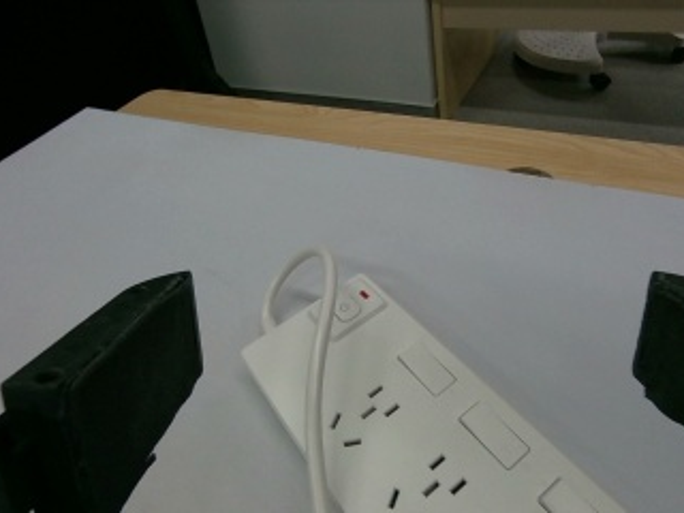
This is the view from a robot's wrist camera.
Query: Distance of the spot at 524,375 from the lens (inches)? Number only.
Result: 9.4
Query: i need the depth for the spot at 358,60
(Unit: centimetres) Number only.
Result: 153.0
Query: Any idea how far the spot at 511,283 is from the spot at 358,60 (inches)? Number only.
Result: 55.7
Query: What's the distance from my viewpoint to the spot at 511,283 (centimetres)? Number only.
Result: 28.2
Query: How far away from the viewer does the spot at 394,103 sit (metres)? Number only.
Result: 1.578
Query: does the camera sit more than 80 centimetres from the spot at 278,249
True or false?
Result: False.
